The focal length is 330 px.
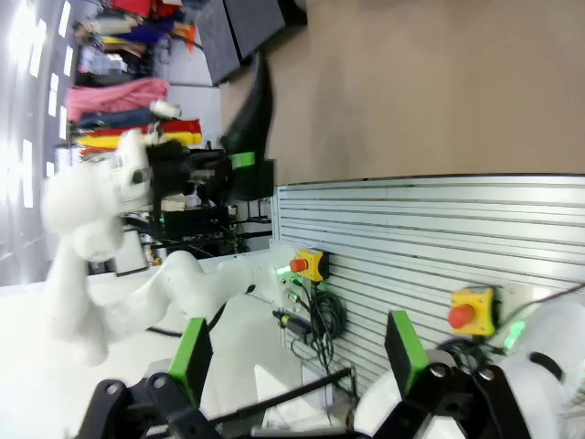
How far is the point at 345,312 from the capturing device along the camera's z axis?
892 mm

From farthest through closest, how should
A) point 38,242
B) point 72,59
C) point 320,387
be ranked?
point 72,59 → point 38,242 → point 320,387

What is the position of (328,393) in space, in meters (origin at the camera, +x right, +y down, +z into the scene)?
(0.112, 0.523, 0.942)

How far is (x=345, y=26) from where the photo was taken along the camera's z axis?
0.567 meters

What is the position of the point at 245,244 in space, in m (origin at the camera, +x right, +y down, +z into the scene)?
(-0.470, 0.195, 3.314)

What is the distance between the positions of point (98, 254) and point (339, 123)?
0.493 meters

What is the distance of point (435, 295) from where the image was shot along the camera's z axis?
0.638 m

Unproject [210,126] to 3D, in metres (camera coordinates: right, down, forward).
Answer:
(-0.926, -1.114, 3.595)

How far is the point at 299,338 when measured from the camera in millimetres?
1054

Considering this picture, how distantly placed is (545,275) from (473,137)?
267 mm

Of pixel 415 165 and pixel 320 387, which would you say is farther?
pixel 320 387

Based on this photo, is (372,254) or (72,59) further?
(72,59)

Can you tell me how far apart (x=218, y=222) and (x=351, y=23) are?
303.3cm

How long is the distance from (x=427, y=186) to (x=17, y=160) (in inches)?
192.95

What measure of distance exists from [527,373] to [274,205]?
38.09 inches

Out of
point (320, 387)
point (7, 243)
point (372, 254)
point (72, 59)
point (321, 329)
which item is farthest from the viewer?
point (72, 59)

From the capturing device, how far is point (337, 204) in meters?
0.871

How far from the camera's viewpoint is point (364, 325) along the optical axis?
83.5 centimetres

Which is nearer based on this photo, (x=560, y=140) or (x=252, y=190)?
(x=560, y=140)

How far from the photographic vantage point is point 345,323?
89.2 centimetres

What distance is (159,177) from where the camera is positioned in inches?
17.86

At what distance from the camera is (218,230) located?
3413 mm

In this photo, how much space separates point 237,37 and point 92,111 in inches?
60.03
